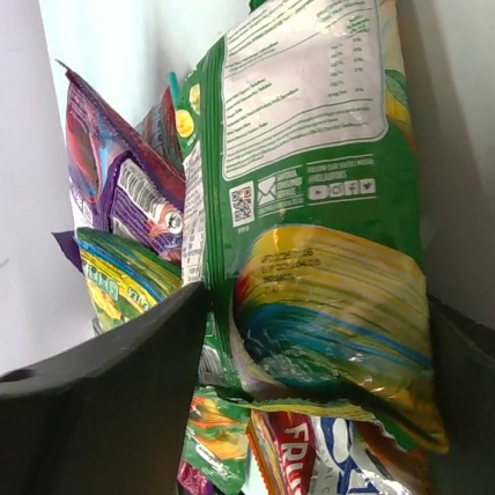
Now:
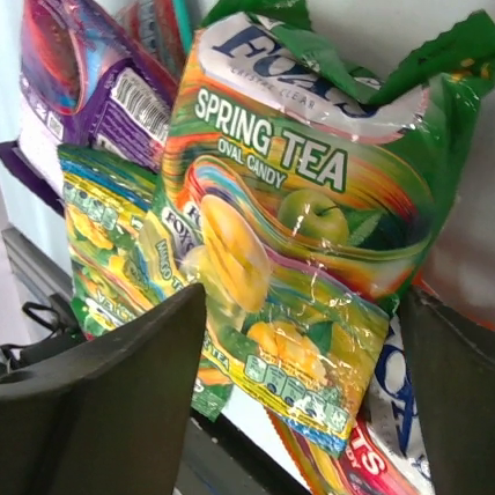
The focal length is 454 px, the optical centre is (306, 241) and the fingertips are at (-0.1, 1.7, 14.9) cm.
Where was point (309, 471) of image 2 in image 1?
out of view
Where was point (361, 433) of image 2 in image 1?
out of view
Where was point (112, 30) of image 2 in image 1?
[115, 129]
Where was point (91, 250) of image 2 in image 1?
[107, 321]
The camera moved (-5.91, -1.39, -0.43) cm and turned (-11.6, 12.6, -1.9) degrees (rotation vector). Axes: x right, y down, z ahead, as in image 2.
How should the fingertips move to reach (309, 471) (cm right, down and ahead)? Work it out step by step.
In image 1: out of view, so can't triangulate
Depth by eye ≈ 22.8 cm
Right of the camera ≈ 0.2 cm
Down from the camera ≈ 11.7 cm
Offset = (right, down, depth) − fingertips = (0.2, 11.7, 22.8) − (-0.1, 1.7, 14.9) = (0.3, 10.0, 7.9) cm
Between the fingers? no
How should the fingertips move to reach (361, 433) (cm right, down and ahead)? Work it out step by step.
In image 1: out of view, so can't triangulate
Depth by eye ≈ 15.8 cm
Right of the camera = (x − centre x) × depth ÷ focal length = (361 − 306) × 15.8 ÷ 454 = 1.9 cm
Down from the camera = (y − centre y) × depth ÷ focal length = (433 − 241) × 15.8 ÷ 454 = 6.7 cm
Offset = (right, down, depth) − fingertips = (1.9, 6.7, 15.8) − (-0.1, 1.7, 14.9) = (2.0, 5.0, 0.9) cm
Between the fingers? no
